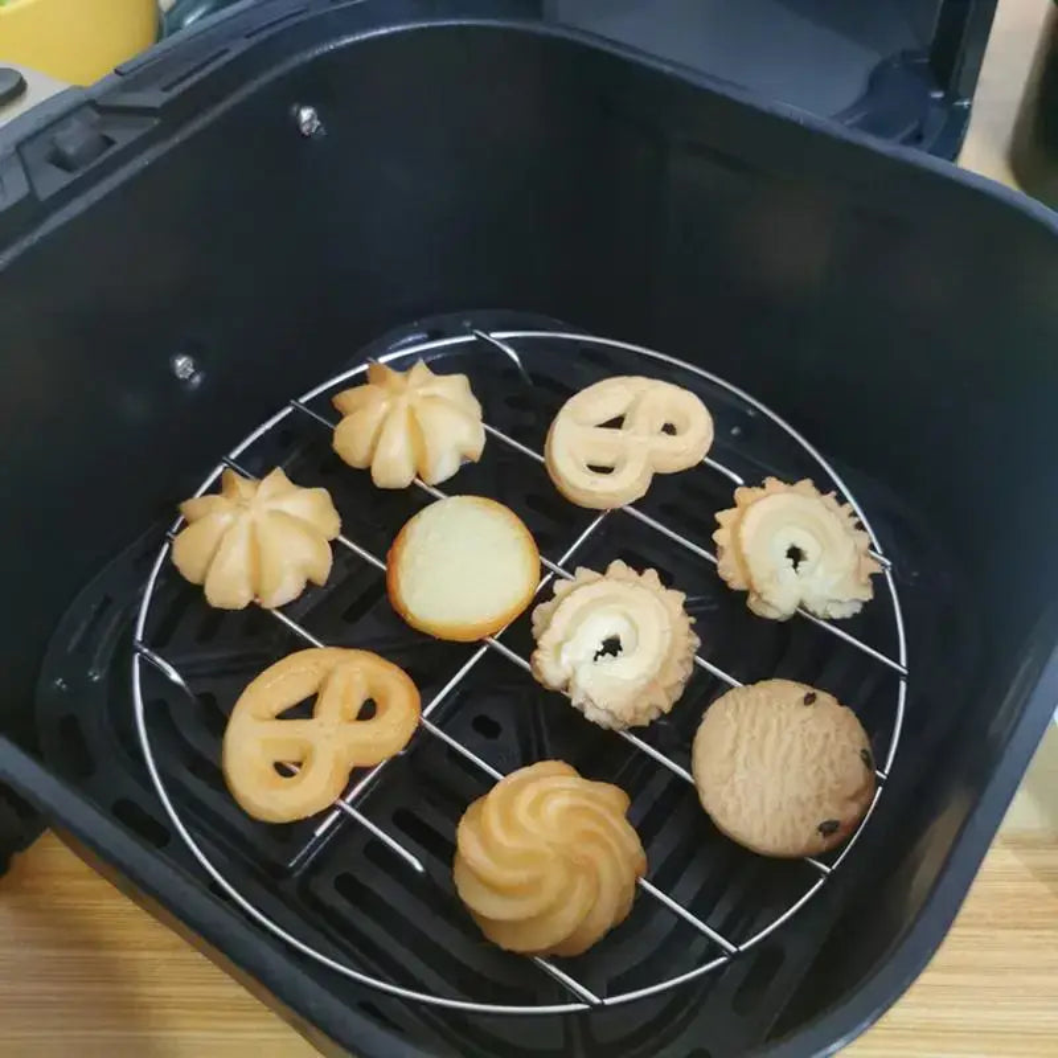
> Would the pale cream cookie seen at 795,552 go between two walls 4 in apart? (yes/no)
yes
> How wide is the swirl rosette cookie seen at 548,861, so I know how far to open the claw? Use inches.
1.7
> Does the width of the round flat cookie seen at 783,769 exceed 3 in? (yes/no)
no
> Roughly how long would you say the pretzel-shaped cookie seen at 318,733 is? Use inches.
2.0
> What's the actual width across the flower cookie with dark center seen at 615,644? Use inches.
1.6
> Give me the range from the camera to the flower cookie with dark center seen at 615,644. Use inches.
17.3
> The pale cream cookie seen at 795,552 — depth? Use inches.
17.9
